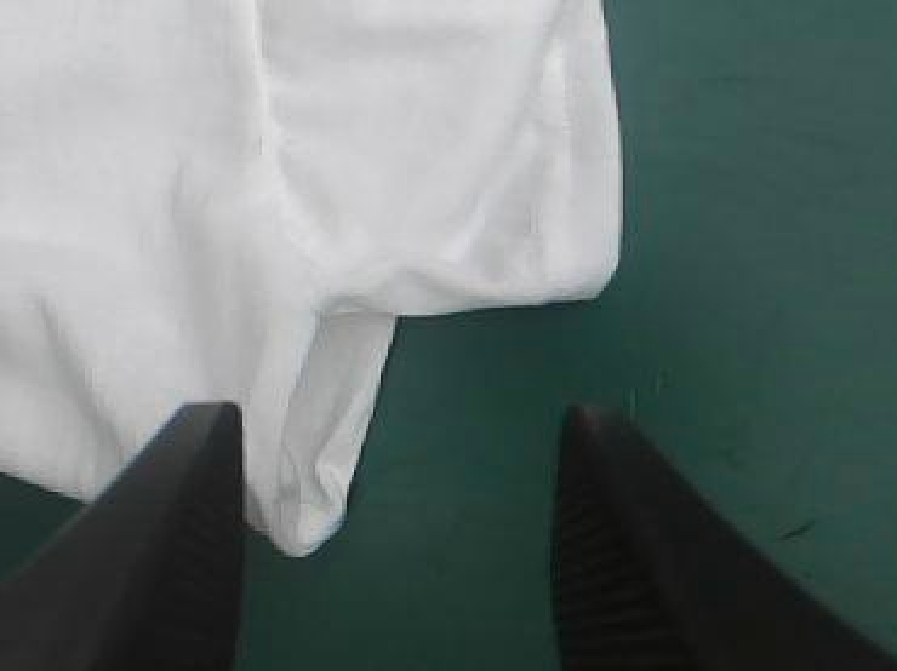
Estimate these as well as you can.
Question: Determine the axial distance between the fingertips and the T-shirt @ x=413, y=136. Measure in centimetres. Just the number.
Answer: 16.3

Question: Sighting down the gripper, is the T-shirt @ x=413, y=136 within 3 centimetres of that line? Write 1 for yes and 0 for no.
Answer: 1

